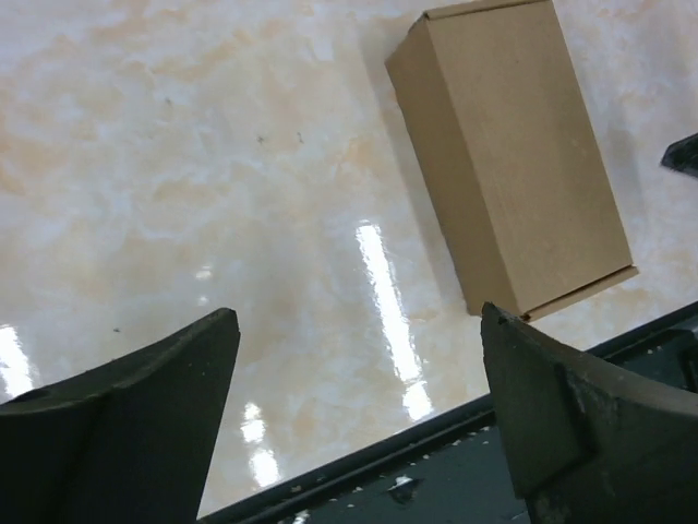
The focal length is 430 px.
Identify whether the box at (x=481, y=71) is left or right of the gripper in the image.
Right.

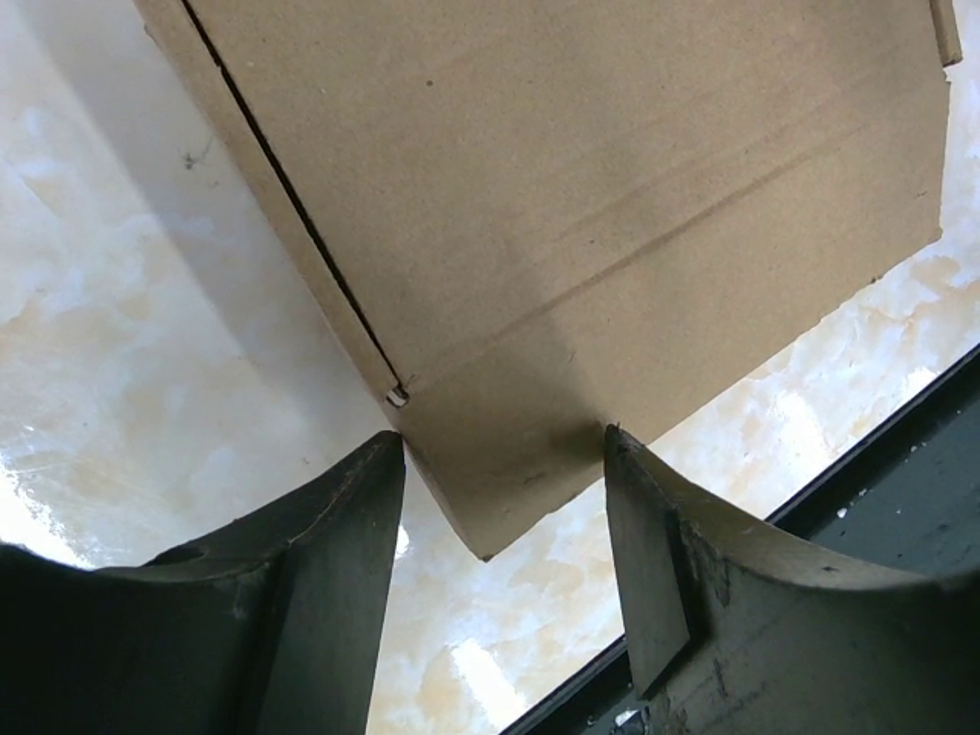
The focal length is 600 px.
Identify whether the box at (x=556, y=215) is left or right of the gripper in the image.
Right.

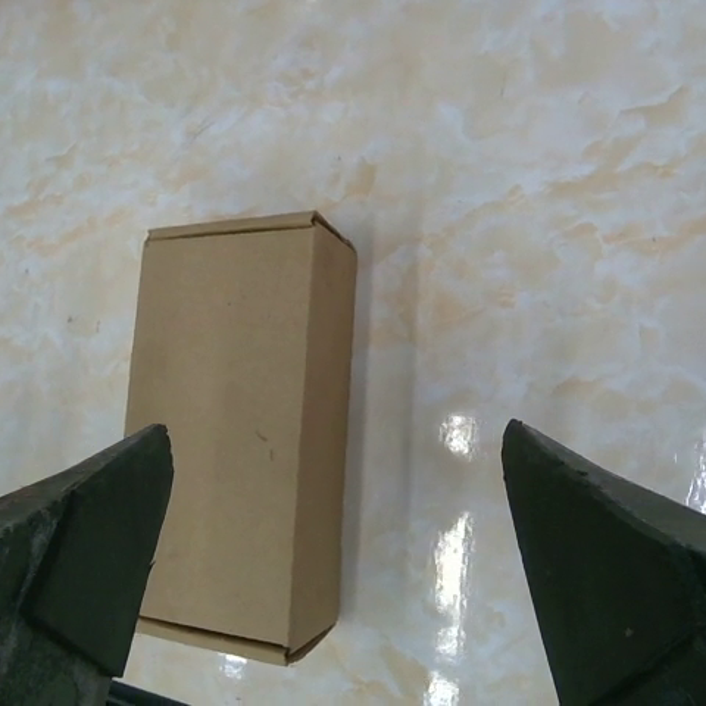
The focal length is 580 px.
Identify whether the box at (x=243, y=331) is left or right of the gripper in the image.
Left.

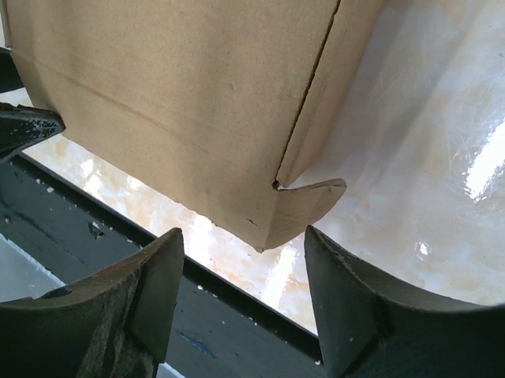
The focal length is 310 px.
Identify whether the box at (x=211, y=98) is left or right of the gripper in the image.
Left.

